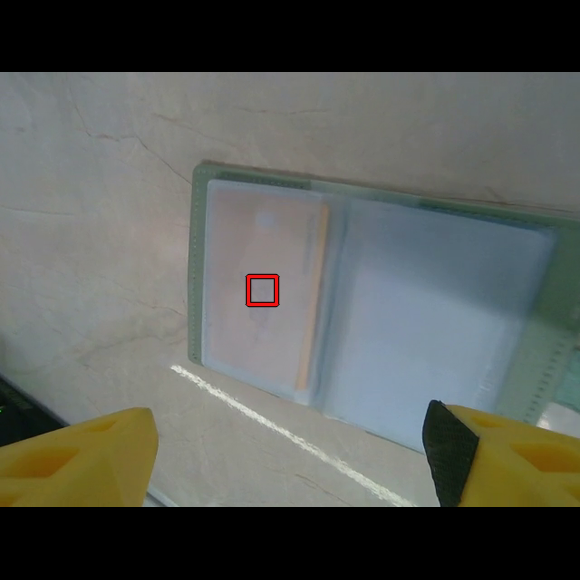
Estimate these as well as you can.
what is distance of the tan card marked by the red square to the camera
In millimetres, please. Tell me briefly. Approximately 164 mm.
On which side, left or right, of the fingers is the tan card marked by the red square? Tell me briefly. Left!
